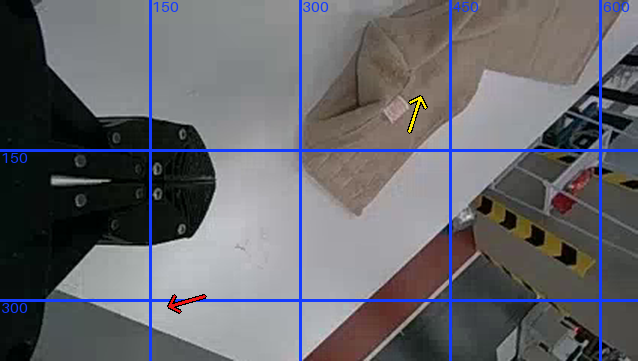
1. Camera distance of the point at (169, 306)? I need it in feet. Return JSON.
{"answer_ft": 1.3}
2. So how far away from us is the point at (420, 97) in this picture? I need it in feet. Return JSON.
{"answer_ft": 1.5}
